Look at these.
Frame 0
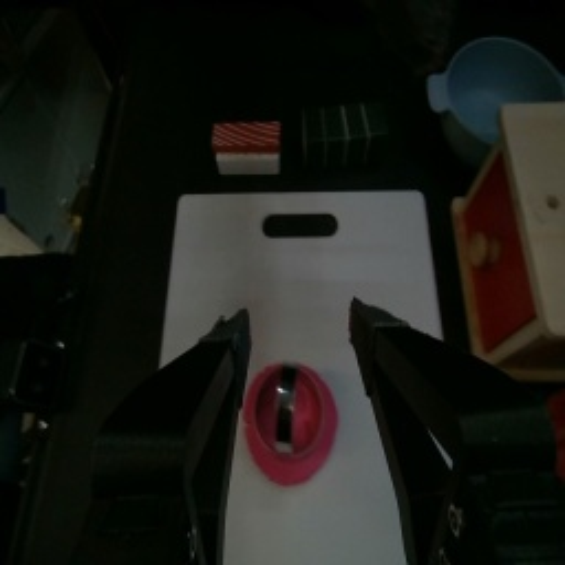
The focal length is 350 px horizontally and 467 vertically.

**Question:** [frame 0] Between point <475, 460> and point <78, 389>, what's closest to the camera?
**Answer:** point <475, 460>

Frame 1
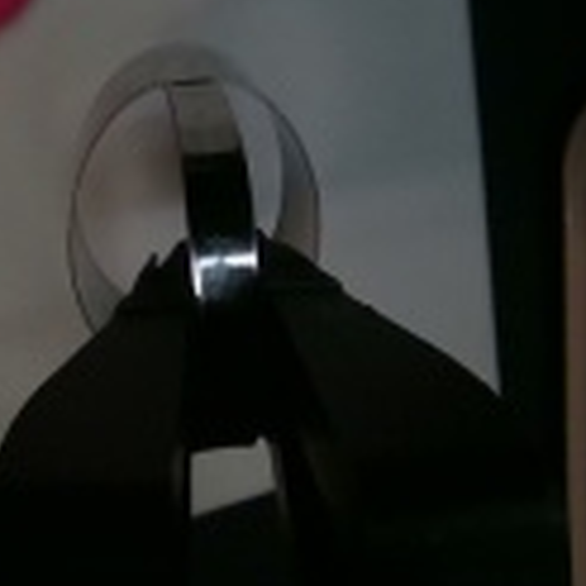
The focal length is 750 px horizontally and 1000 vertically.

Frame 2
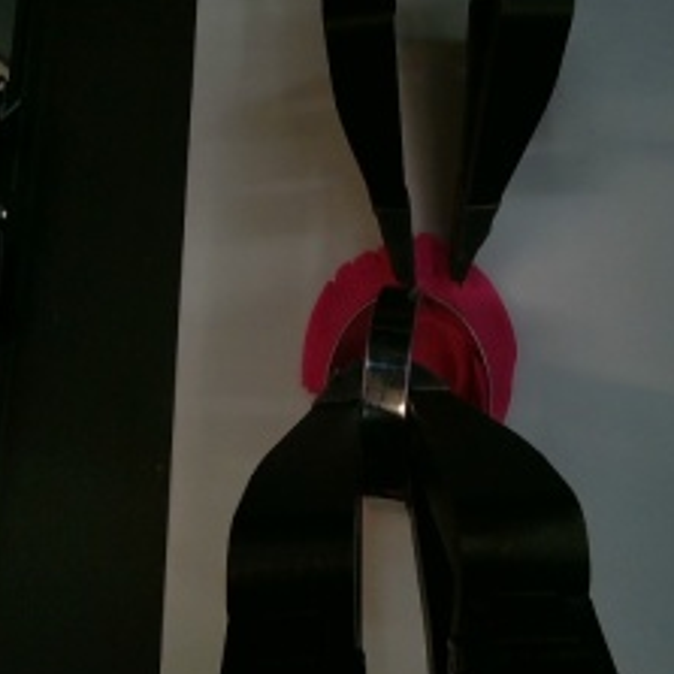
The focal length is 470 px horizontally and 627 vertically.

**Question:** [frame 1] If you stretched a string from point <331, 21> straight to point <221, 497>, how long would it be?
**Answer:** 4.4 inches

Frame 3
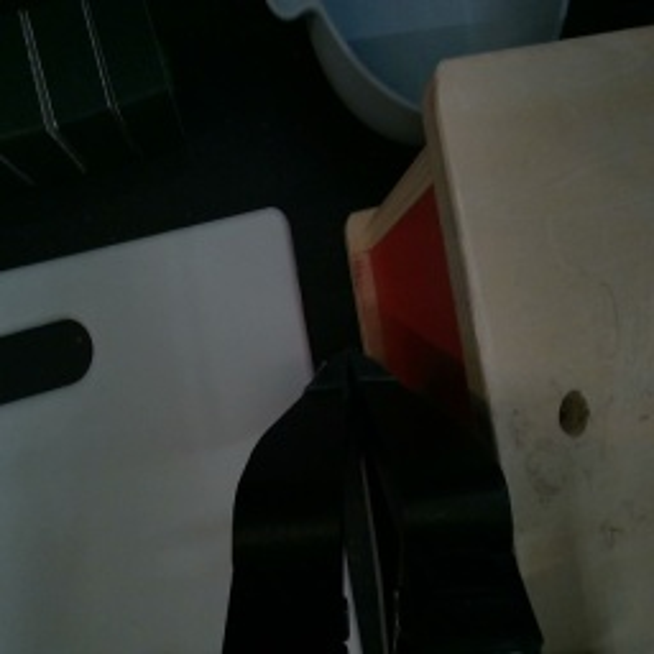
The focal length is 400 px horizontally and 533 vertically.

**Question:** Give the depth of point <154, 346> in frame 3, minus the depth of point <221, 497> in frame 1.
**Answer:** -2.3 inches

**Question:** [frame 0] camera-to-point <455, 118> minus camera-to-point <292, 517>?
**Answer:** 2.1 inches

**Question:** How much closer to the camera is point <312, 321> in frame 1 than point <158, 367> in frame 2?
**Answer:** 3.9 inches

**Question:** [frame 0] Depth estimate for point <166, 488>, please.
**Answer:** 2.8 inches

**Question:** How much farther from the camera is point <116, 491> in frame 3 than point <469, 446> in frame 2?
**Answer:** 3.2 inches

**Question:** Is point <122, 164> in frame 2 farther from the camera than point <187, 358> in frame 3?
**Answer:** yes

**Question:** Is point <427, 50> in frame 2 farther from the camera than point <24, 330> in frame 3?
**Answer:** yes

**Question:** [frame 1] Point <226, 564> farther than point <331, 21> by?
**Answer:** 1.5 inches

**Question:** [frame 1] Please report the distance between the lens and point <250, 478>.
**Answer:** 9.3 inches

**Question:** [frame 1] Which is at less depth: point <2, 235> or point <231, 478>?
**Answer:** point <2, 235>

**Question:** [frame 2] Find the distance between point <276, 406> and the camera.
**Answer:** 7.6 inches

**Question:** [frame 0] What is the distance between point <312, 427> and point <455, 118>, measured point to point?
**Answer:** 10.2 inches

